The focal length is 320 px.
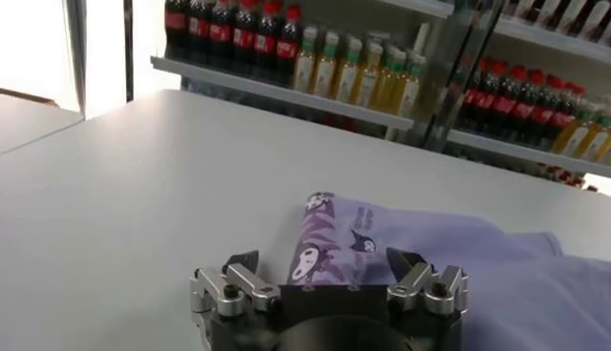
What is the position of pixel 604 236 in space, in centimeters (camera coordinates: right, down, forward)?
(41.6, 7.7, 43.4)

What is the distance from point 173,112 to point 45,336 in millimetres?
344

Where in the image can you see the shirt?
(458, 258)

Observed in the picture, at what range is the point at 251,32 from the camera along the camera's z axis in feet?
3.243

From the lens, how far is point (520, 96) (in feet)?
3.465

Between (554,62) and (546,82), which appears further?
(554,62)

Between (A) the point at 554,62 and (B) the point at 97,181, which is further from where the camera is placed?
(A) the point at 554,62

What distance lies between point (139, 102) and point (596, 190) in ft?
5.518

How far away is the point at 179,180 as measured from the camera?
1.005ft

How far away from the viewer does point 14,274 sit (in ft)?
0.605

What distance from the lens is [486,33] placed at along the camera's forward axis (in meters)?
0.858

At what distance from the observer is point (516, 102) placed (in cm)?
106.3

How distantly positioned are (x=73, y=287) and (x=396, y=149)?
0.472 m

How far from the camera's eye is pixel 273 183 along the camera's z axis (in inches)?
13.59

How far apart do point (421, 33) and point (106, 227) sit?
1379 millimetres

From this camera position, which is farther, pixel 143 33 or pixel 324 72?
pixel 143 33

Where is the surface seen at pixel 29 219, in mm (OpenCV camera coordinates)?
(-195, 28, 221)

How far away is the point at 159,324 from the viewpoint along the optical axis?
0.586ft
